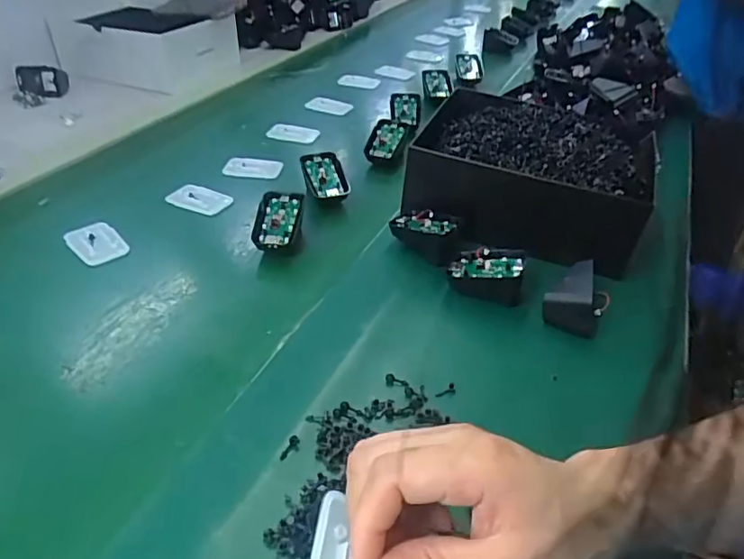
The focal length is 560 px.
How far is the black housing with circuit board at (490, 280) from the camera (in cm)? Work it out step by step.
Edges: (446, 272), (524, 272)
Real span ~ 7.1 cm
Span in the image = 524 - 446 = 78 px
Distance from the camera = focal length * real span / span in the image = 560 * 7.1 / 78 = 51.0 cm
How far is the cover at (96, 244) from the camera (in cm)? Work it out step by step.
Edges: (63, 236), (130, 249)
Real span ~ 6.8 cm
Span in the image = sqrt((130 - 63)**2 + (249 - 236)**2) = 68 px
Distance from the camera = focal length * real span / span in the image = 560 * 6.8 / 68 = 56.0 cm
